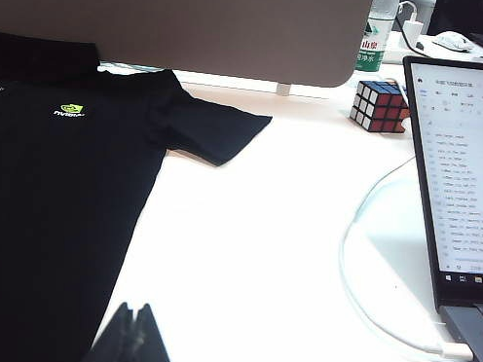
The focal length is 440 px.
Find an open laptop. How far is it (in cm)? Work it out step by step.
Location: (451, 191)
Endpoints: (444, 60), (444, 320)
Size in pixels = 320 - 60 = 260 px
Actual size ~ 21.7 cm
Depth = focal length * actual size / size in pixels = 440 * 21.7 / 260 = 36.7 cm
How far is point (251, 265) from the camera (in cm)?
35.7
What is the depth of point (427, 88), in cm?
38.3
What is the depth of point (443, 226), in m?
0.34
